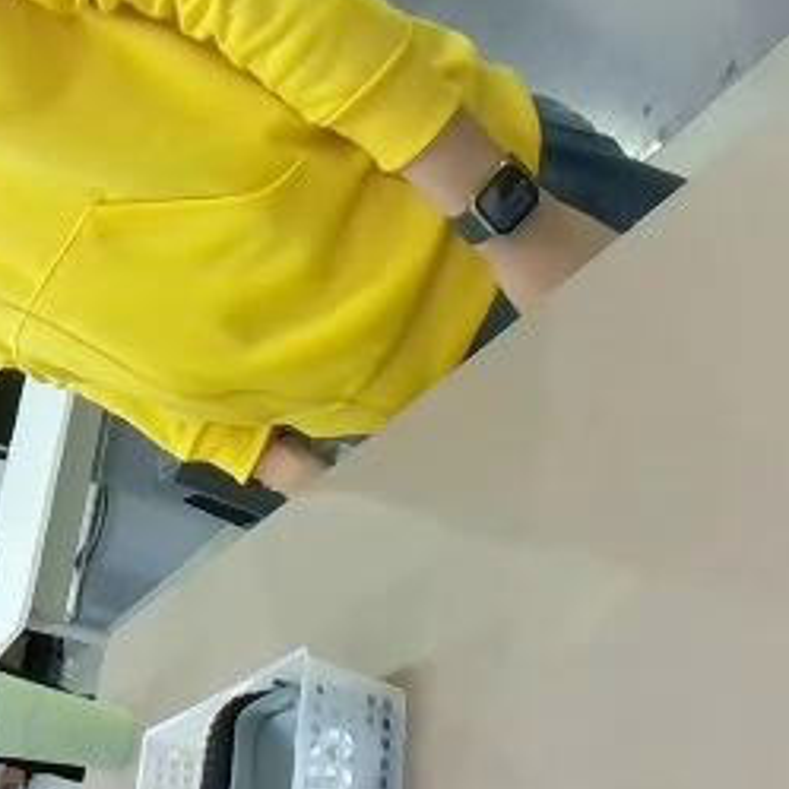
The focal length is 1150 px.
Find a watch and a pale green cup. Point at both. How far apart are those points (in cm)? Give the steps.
Watch: at (511, 194), depth ≈ 68.4 cm
Pale green cup: at (33, 724), depth ≈ 111.9 cm
Offset across the image ≈ 56.8 cm
Depth offset = 111.9 - 68.4 = 43.5 cm
Straight-line distance = sqrt(offset across the image^2 + depth offset^2) = sqrt(56.8^2 + 43.5^2) = 71.5 cm
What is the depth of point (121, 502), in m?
4.162
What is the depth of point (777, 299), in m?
0.457
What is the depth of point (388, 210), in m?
0.775
